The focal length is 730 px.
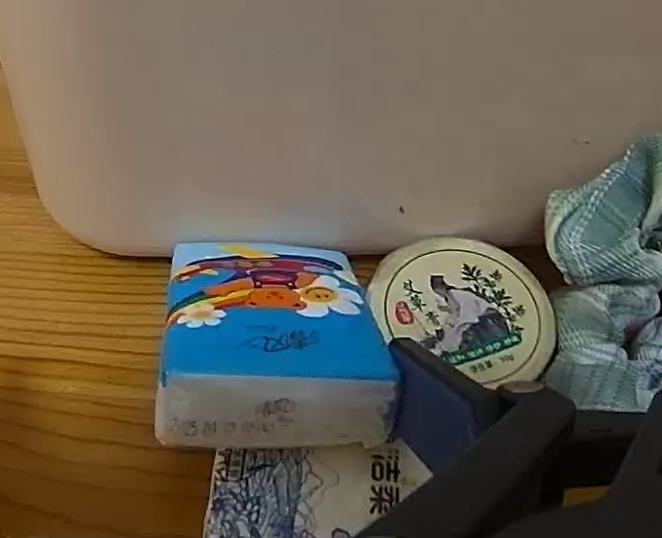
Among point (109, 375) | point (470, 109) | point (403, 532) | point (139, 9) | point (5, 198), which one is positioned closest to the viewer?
point (403, 532)

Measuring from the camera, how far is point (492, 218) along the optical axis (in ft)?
0.68

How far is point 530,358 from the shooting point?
0.598 ft

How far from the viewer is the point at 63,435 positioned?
174 millimetres

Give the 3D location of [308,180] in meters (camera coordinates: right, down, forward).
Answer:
(-0.006, -0.022, 0.181)

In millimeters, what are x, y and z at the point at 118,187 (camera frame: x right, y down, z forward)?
(-54, -20, 179)

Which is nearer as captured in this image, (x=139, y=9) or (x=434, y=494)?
(x=434, y=494)

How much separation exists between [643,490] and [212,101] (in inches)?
4.71

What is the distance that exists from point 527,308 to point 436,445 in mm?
74

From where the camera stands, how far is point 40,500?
162 millimetres

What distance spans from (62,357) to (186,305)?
2.09 inches

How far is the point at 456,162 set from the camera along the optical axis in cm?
18.2

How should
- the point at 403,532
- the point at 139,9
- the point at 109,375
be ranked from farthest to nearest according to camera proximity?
the point at 109,375, the point at 139,9, the point at 403,532

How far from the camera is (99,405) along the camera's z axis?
0.18 m

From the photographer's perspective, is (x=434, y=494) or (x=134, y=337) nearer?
(x=434, y=494)

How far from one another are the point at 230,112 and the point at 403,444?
0.273ft

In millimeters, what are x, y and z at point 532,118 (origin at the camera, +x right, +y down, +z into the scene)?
(51, -35, 173)

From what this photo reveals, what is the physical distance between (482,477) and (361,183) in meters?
0.11

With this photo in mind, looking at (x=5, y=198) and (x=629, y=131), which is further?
(x=5, y=198)

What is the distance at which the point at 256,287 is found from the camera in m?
0.17

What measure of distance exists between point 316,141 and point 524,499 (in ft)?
0.34

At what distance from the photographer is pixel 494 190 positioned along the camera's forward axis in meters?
0.20

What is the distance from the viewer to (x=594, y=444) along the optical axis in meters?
0.10
